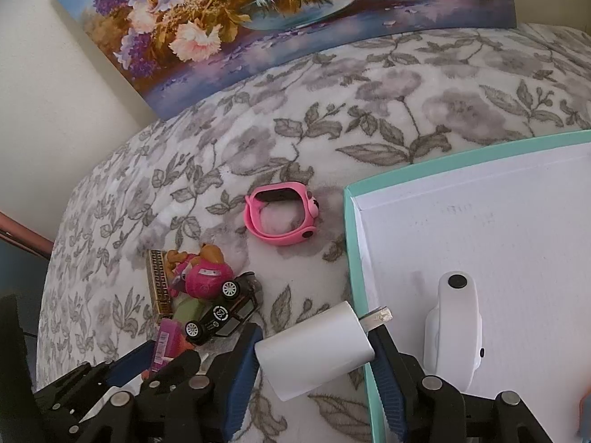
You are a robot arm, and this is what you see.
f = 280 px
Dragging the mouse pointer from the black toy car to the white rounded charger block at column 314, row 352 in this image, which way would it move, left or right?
right
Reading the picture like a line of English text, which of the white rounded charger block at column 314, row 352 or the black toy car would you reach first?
the black toy car
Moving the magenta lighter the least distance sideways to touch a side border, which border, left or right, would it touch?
left
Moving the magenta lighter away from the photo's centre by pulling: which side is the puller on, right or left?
left
